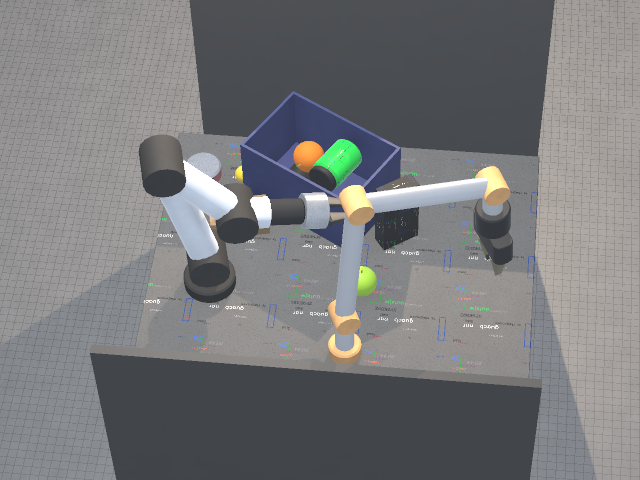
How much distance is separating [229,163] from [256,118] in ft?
1.56

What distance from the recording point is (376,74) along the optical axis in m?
4.59

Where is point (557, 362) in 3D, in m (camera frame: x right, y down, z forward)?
(0.617, 0.318, 4.784)

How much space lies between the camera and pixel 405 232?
4140 millimetres

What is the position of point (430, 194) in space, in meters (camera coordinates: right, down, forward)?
(0.218, -0.090, 3.629)

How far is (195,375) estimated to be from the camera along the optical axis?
3.60m

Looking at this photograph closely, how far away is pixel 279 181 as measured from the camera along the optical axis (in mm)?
4130

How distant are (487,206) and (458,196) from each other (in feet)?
0.32

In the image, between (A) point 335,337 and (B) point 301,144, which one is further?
(B) point 301,144

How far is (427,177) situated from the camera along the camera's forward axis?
428.0 cm

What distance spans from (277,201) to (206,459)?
0.56 metres

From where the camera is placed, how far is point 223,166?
4314 mm

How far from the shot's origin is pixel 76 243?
506.2 cm

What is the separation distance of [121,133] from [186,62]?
1.079 feet

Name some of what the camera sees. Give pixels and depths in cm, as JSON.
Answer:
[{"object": "box", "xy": [396, 221], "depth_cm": 409.1}]

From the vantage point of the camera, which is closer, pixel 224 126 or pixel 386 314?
pixel 386 314

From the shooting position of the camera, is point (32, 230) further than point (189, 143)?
Yes

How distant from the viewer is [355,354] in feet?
12.92
